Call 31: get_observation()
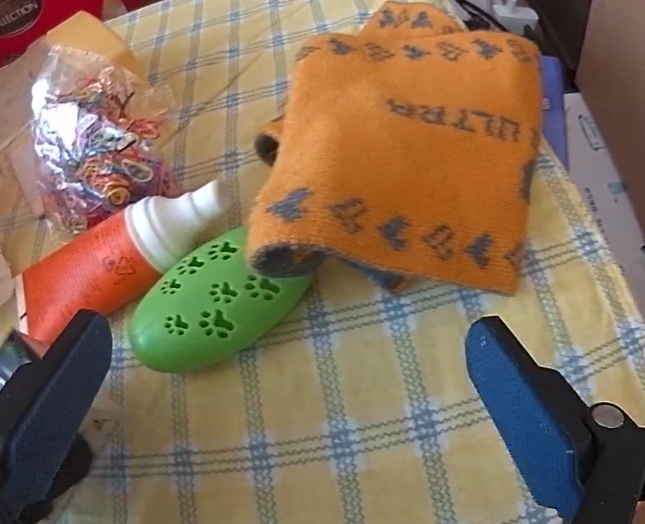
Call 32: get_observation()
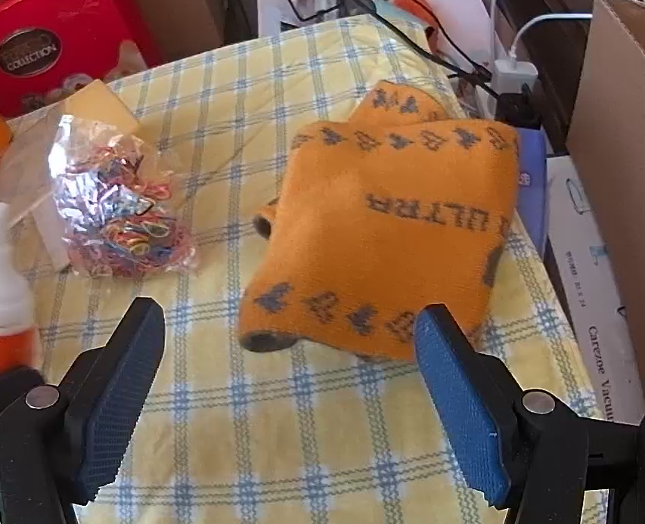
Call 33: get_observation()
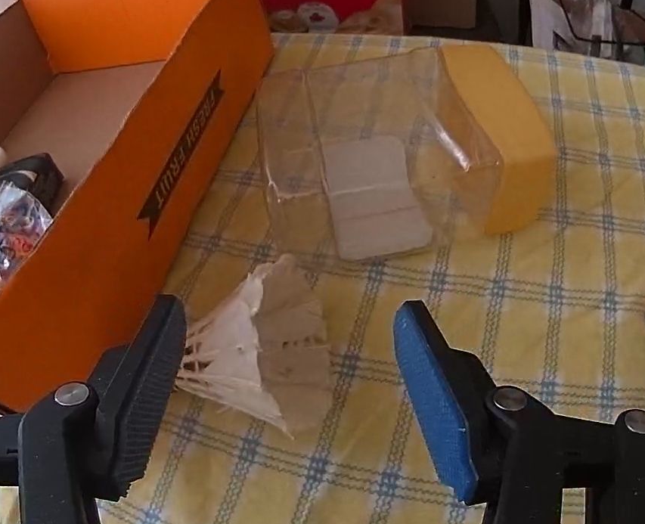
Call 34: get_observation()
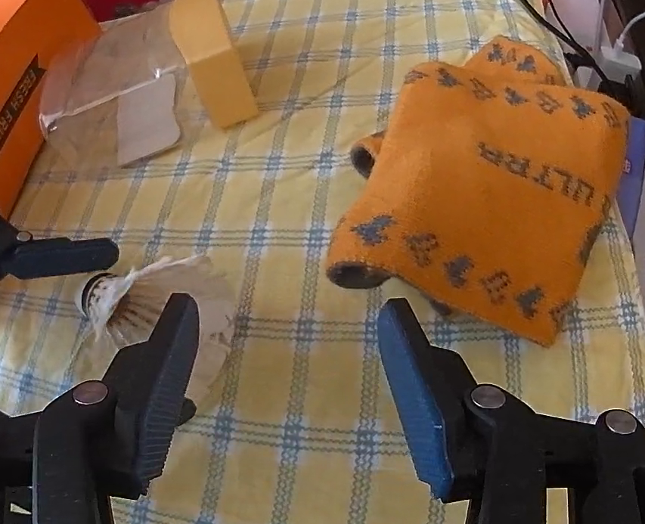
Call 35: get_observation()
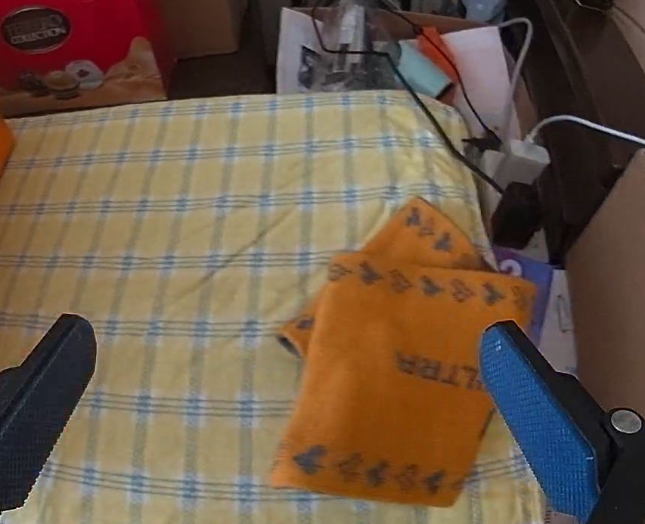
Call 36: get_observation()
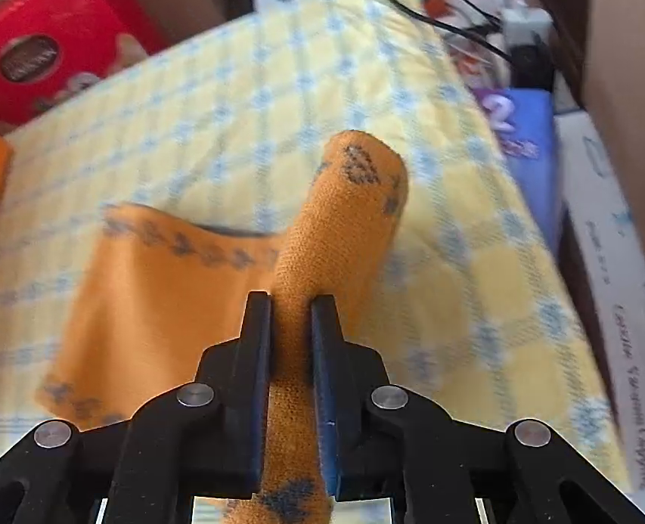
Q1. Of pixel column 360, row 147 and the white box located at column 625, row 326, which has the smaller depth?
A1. Pixel column 360, row 147

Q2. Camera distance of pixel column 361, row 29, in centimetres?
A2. 28.2 cm

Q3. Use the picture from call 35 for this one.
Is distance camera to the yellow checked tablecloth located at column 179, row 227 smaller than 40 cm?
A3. Yes

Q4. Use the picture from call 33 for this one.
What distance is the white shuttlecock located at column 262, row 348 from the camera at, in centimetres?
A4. 15.4 cm

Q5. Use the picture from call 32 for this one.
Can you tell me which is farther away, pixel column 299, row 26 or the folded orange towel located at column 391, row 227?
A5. Pixel column 299, row 26

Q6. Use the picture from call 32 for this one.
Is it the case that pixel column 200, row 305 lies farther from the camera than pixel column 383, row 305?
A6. Yes

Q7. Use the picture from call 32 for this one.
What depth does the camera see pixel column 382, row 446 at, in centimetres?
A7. 18.4 cm

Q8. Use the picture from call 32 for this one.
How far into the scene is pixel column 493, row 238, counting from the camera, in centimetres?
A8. 19.6 cm

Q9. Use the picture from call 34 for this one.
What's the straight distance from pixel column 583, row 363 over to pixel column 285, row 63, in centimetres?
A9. 25.2 cm

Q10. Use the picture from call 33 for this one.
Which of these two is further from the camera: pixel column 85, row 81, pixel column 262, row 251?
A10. Pixel column 85, row 81

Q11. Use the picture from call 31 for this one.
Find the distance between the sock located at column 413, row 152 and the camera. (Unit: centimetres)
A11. 15.3 cm

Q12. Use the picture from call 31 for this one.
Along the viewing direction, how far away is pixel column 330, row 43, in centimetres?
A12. 19.0 cm

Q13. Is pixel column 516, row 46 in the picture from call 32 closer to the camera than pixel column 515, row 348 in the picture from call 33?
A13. No

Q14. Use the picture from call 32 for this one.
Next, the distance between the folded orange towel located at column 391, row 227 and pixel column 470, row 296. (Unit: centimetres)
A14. 4.3 cm

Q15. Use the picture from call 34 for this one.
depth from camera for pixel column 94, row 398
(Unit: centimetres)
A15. 7.5 cm

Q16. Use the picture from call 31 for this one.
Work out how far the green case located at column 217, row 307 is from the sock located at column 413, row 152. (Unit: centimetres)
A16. 8.6 cm

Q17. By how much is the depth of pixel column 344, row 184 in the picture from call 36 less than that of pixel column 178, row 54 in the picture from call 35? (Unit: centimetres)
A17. 50.5 cm

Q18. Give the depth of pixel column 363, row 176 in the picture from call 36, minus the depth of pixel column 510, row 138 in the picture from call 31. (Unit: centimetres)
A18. -2.7 cm

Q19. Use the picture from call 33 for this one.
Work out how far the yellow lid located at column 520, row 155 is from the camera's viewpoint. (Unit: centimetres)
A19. 17.0 cm

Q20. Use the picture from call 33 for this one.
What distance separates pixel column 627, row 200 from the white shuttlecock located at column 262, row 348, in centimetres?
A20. 20.7 cm

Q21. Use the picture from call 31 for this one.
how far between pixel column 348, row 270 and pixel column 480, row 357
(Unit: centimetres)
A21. 8.6 cm

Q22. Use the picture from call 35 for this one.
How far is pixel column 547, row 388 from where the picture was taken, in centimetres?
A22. 8.4 cm

